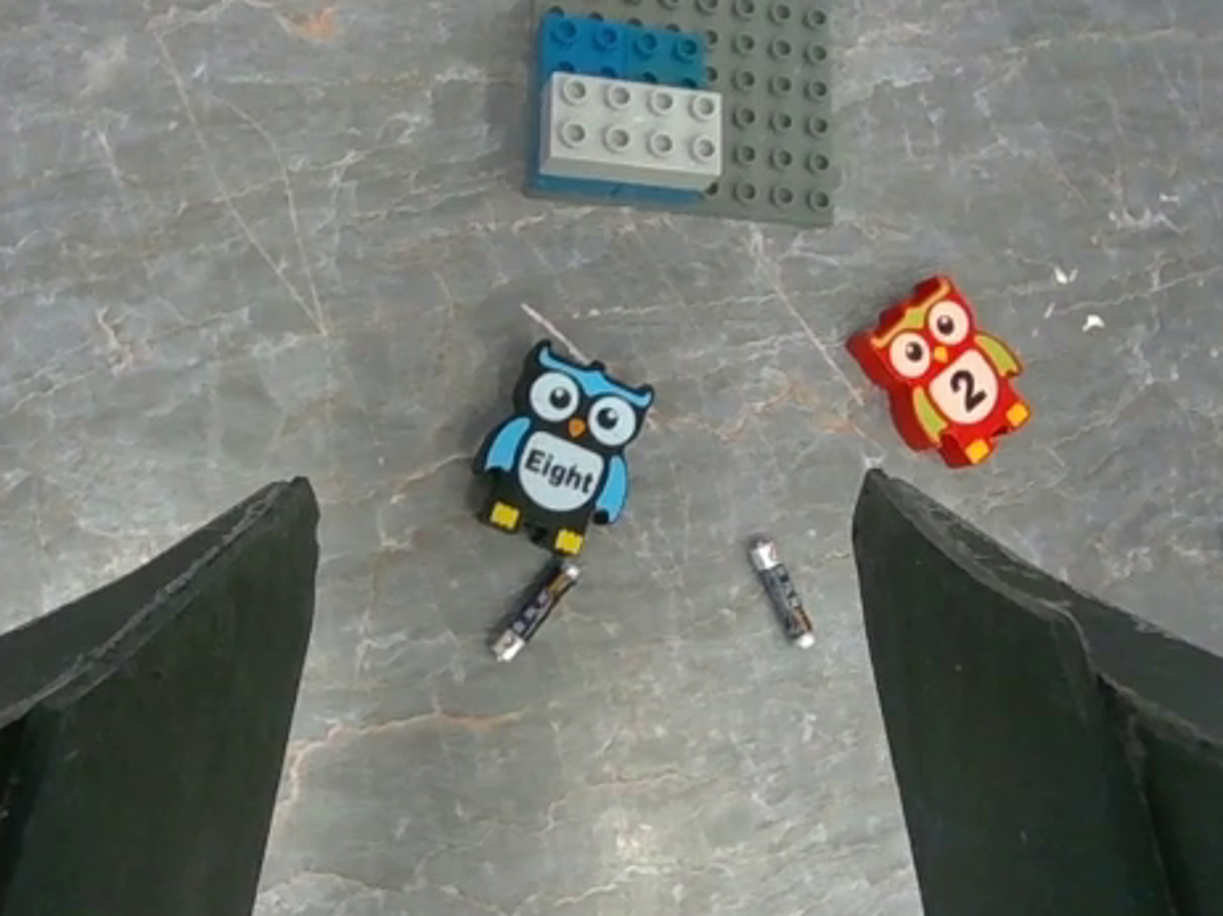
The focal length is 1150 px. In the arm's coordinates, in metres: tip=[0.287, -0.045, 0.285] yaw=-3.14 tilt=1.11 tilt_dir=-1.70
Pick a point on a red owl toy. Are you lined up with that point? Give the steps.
Red owl toy: pixel (938, 364)
Spot straight below the gripper: (405, 573)
Error right in the picture ≈ 0.208 m
Error up in the picture ≈ 0.083 m
Picture right, in the arm's axes = (cos(yaw), sin(yaw)) = (cos(-3.14), sin(-3.14)) = (-1.000, -0.002)
Picture up, in the arm's axes = (-sin(yaw), cos(yaw)) = (0.002, -1.000)
Move = error right × picture right + error up × picture up = 0.208 × (-1.000, -0.002) + 0.083 × (0.002, -1.000) = (-0.208, -0.083) m
Goal = tip + move = (0.287, -0.045) + (-0.208, -0.083) = (0.079, -0.128) m
Length of the move = √((-0.208)² + (-0.083)²) = 0.224 m
Lined up (within 0.02 m)? 0.224 ≥ 0.02, so no
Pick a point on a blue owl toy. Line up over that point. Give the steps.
Blue owl toy: pixel (549, 461)
Spot straight below the gripper: (405, 573)
Error right in the picture ≈ 0.048 m
Error up in the picture ≈ 0.039 m
Picture right, in the arm's axes = (cos(yaw), sin(yaw)) = (cos(-3.14), sin(-3.14)) = (-1.000, -0.002)
Picture up, in the arm's axes = (-sin(yaw), cos(yaw)) = (0.002, -1.000)
Move = error right × picture right + error up × picture up = 0.048 × (-1.000, -0.002) + 0.039 × (0.002, -1.000) = (-0.048, -0.039) m
Goal = tip + move = (0.287, -0.045) + (-0.048, -0.039) = (0.239, -0.084) m
Length of the move = √((-0.048)² + (-0.039)²) = 0.062 m
Lined up to begin with (within 0.02 m)? 0.062 ≥ 0.02, so no
